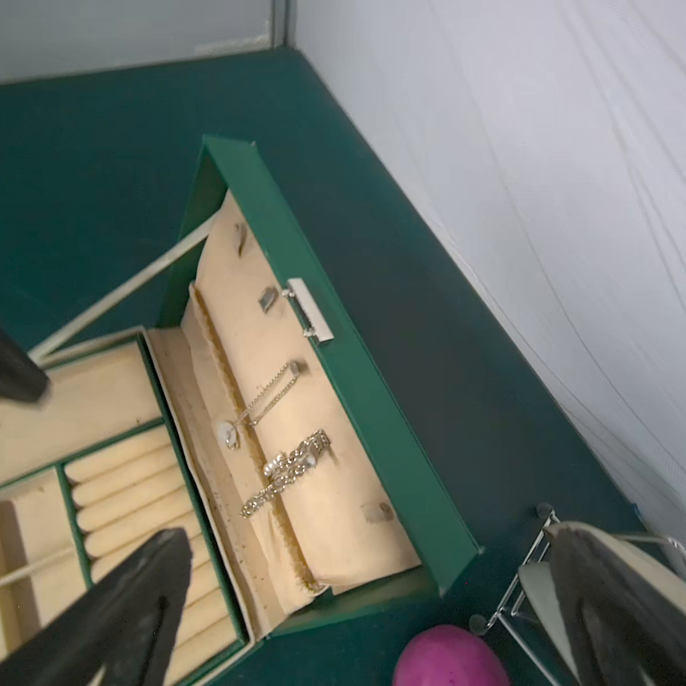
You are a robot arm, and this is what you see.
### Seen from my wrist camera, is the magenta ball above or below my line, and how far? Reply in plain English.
22.0 cm down.

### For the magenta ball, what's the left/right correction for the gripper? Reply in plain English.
Estimate: 5.7 cm to the right.

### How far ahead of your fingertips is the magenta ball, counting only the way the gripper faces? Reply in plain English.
Approximately 8.4 cm.

